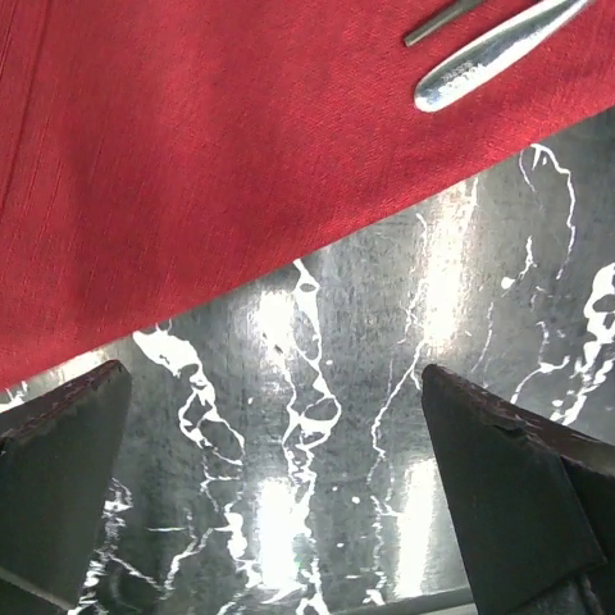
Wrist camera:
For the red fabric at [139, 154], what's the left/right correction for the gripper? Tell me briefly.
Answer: 50 millimetres to the left, approximately.
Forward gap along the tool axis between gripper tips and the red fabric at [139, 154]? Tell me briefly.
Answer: 74 millimetres.
